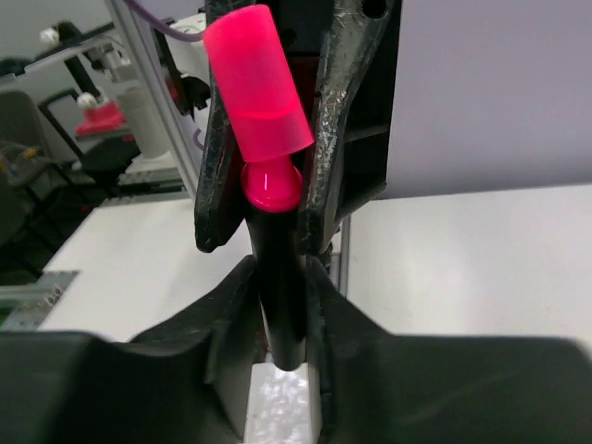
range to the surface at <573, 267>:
21.6 inches
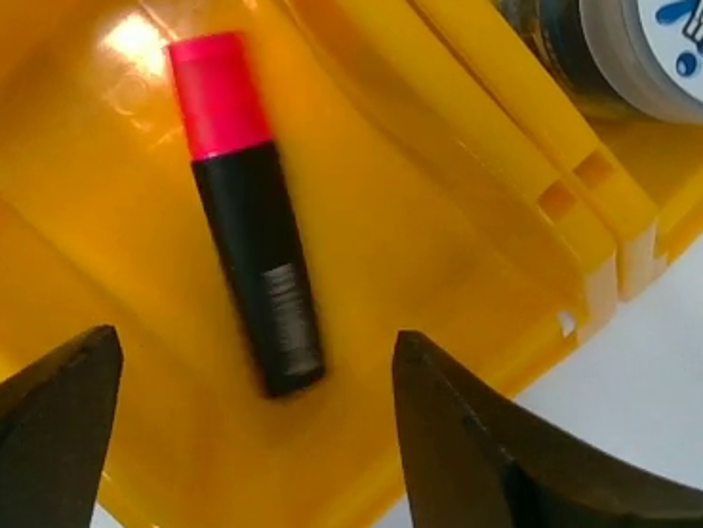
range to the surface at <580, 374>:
10.1 inches
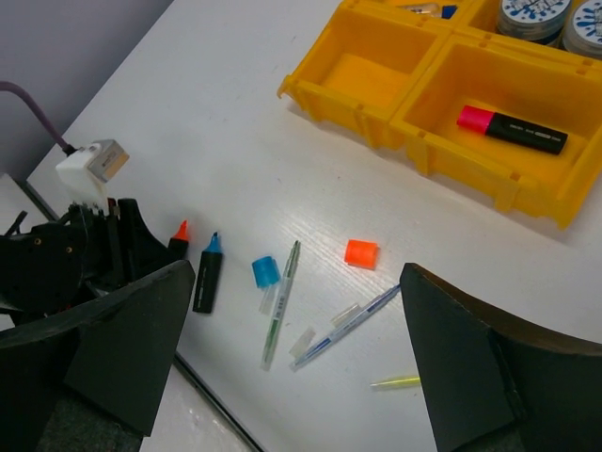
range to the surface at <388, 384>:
13.9 inches
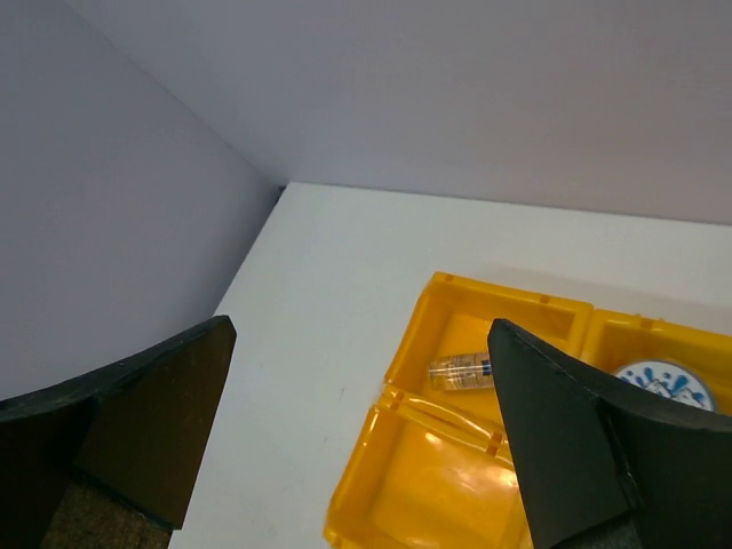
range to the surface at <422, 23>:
12.9 inches
